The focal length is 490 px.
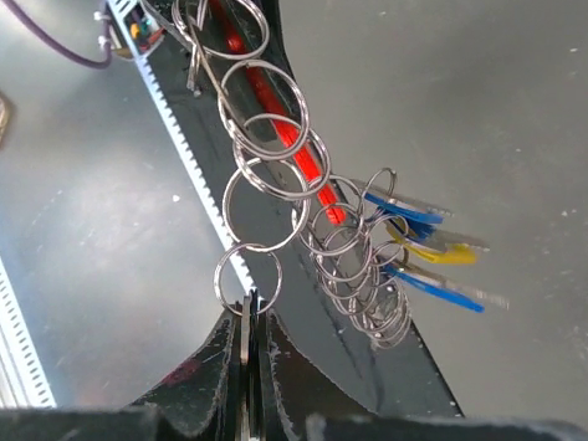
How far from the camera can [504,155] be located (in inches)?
14.54

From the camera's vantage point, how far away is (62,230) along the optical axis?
585mm

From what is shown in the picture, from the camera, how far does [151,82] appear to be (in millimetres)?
516

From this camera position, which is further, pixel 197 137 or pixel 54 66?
pixel 54 66

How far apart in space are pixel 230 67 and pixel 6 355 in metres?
0.671

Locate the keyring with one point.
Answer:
(248, 280)

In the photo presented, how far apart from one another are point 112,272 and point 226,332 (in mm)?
472

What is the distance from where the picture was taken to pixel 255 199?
45.8cm

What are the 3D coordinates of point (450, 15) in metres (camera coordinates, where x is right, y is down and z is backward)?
(0.119, -0.156, -0.385)

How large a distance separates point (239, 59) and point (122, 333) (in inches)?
18.50

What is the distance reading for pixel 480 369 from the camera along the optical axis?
37.7 centimetres

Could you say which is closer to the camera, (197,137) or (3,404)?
(197,137)

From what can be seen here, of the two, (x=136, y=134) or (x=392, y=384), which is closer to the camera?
(x=392, y=384)

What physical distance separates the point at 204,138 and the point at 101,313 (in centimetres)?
24.7

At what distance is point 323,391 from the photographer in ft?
0.277

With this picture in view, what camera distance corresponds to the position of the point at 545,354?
1.173ft

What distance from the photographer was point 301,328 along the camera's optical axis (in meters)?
0.440

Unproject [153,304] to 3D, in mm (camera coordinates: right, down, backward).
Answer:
(-154, 93, -521)
